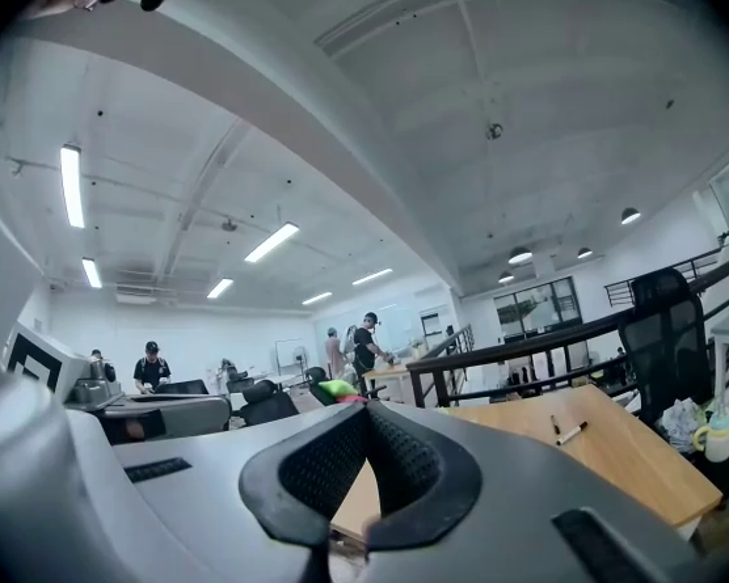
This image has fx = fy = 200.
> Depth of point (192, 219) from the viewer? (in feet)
8.0
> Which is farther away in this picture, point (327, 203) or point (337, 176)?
point (327, 203)
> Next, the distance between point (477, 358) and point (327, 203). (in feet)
11.1
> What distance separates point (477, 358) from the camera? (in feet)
3.0
